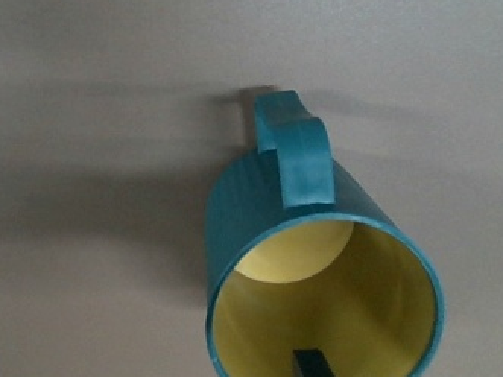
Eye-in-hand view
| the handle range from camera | 20 cm. |
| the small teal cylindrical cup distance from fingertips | 15 cm. |
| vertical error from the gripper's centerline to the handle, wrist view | 6 cm up. |
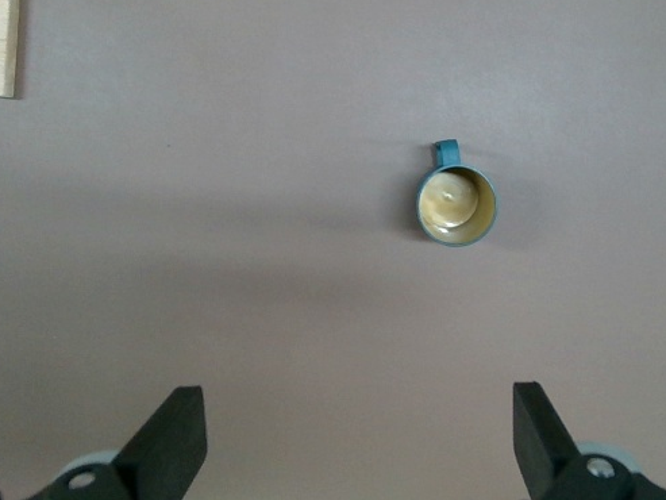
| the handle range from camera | 58 cm. |
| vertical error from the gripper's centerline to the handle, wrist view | 7 cm up. |
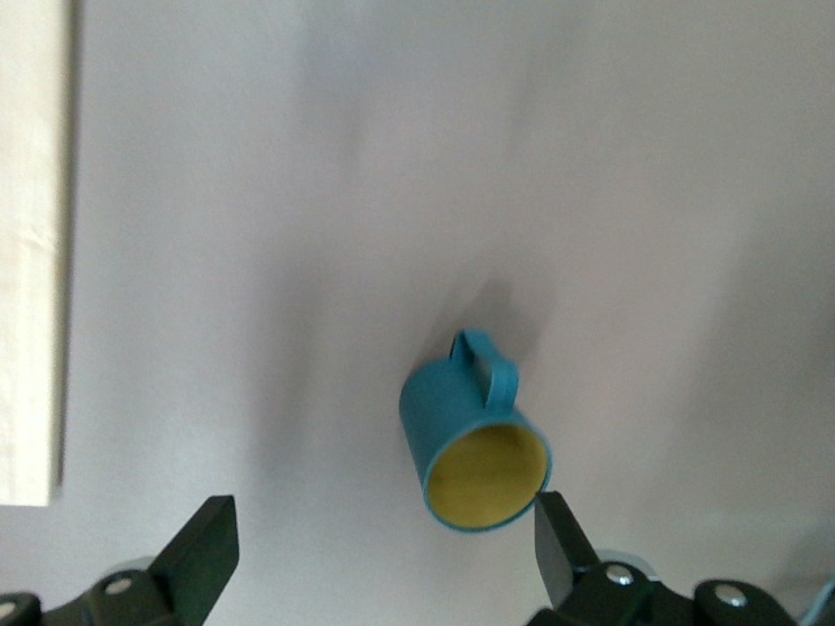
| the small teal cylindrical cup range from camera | 28 cm. |
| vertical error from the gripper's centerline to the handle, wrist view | 2 cm up. |
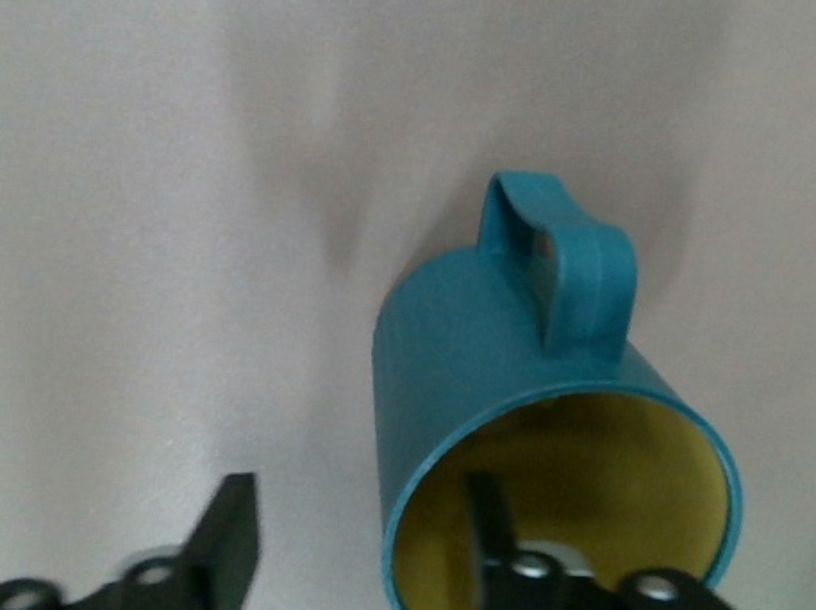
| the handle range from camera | 14 cm. |
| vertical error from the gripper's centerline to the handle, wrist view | 6 cm up. |
